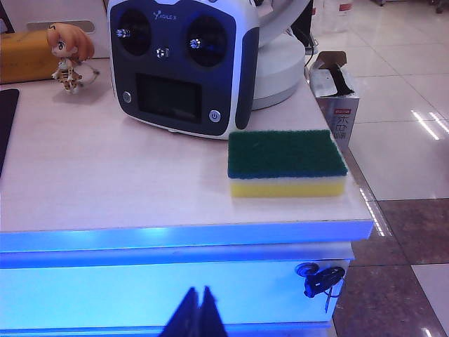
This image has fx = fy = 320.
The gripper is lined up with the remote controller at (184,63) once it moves 4 centimetres to the left and 0 centimetres up.
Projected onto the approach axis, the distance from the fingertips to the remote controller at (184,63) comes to 27 centimetres.
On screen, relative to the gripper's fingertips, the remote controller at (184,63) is higher.
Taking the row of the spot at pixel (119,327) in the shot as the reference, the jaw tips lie above it.
